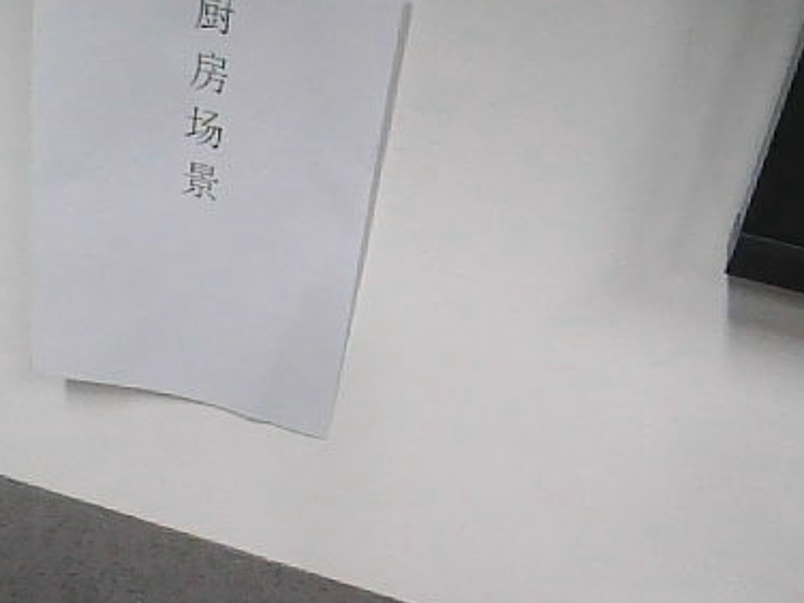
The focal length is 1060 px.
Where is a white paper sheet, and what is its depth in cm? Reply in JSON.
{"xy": [212, 105], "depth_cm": 62.3}
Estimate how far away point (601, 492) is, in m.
0.676
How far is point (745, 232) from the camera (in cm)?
51.5
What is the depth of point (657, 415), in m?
0.640
